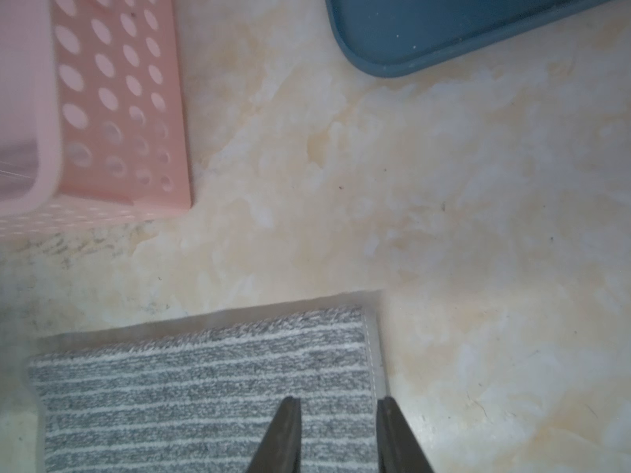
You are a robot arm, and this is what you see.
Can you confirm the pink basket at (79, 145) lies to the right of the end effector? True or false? False.
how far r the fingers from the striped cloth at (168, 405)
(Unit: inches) 6.2 in.
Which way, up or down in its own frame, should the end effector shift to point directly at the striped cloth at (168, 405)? Down.
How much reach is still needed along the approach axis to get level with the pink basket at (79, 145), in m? 0.050 m.
